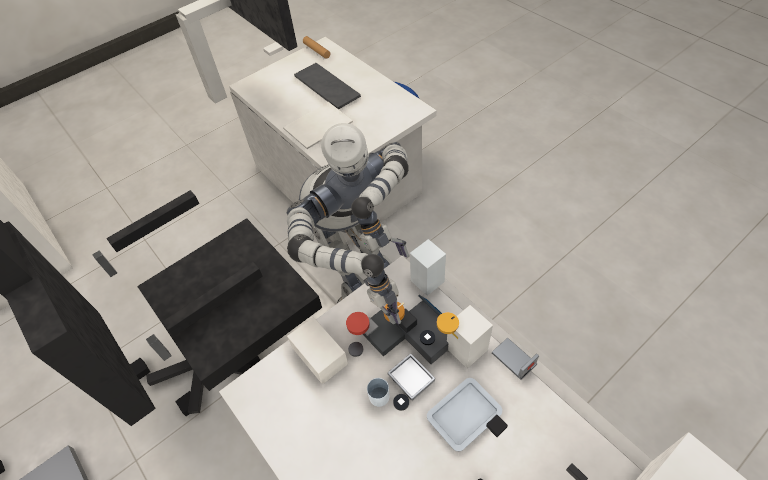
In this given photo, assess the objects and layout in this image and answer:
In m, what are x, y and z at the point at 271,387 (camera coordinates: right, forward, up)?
(-0.375, 1.764, -0.492)

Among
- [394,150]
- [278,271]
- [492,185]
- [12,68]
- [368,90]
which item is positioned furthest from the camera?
[12,68]

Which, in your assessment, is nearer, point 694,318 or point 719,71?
point 694,318

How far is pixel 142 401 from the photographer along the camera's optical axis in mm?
1898

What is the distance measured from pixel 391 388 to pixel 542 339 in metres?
1.24

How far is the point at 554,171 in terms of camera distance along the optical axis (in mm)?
3398

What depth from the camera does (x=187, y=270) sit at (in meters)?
2.33

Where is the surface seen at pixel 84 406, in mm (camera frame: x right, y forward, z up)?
(-1489, 2632, -828)

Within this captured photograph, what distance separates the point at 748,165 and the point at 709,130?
0.36m

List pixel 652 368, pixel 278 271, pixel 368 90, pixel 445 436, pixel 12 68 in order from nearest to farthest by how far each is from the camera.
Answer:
pixel 445 436 < pixel 278 271 < pixel 652 368 < pixel 368 90 < pixel 12 68

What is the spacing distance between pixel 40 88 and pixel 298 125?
9.248ft

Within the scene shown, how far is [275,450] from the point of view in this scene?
5.379 feet

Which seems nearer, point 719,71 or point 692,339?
point 692,339

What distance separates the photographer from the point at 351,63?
10.245 ft

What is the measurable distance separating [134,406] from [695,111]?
3819 mm

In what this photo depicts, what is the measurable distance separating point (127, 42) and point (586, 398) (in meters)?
4.45

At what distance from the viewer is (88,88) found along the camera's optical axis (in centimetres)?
425.3

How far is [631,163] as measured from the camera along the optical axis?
133.84 inches

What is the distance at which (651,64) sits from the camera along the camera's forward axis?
4001 mm

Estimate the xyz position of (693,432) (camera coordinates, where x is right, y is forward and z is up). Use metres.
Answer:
(1.393, 2.383, -0.867)

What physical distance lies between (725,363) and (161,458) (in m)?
2.72

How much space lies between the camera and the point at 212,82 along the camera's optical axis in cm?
287.8

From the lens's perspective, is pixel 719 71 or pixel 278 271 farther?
pixel 719 71
